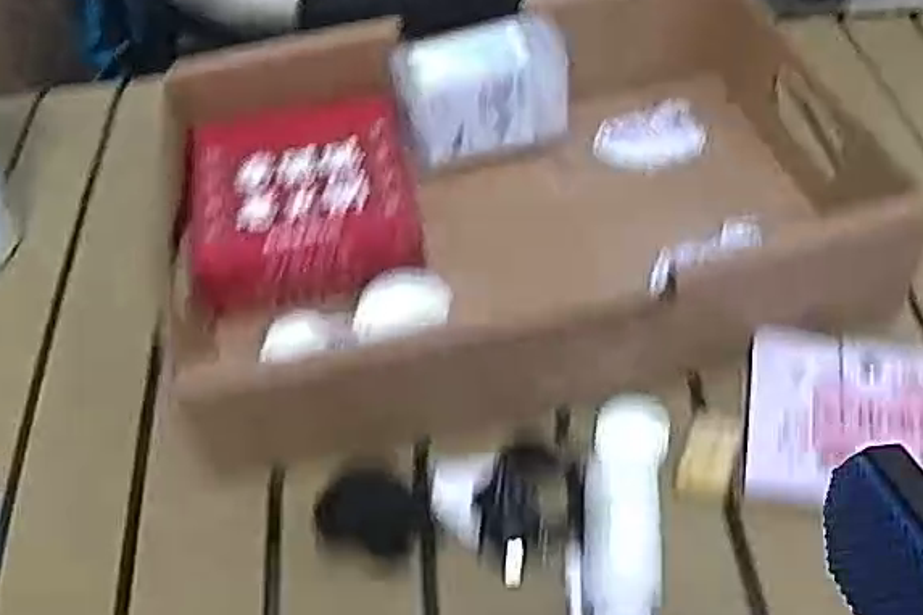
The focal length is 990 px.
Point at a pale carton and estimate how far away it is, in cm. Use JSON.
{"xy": [485, 87], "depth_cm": 48.6}
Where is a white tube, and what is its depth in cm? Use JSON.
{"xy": [620, 538], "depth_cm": 32.5}
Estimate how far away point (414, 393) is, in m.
0.367
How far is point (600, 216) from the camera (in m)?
0.483
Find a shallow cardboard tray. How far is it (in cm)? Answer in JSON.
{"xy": [870, 232], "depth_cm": 36.6}
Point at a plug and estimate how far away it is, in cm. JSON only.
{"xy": [411, 501], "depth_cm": 34.7}
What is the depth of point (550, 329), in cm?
35.9
